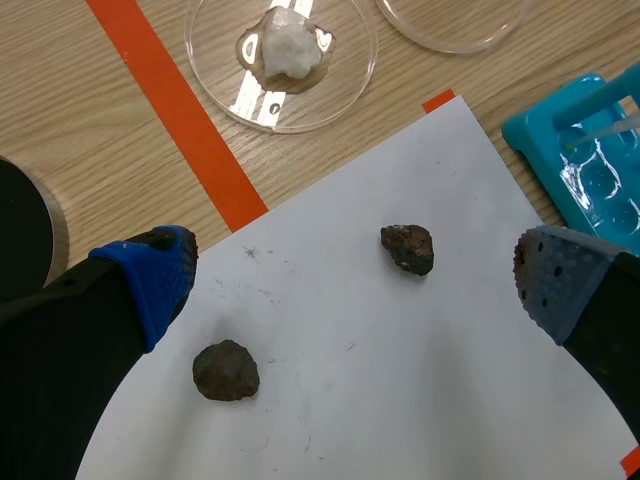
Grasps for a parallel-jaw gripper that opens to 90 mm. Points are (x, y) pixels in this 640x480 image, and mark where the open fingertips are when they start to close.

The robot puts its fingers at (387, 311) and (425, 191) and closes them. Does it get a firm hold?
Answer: Yes

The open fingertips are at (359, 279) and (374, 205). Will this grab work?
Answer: No

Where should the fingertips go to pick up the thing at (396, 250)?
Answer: [[389, 204], [419, 300]]

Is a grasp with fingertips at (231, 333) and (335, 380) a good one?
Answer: No

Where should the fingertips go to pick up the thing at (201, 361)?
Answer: [[176, 342], [280, 397]]

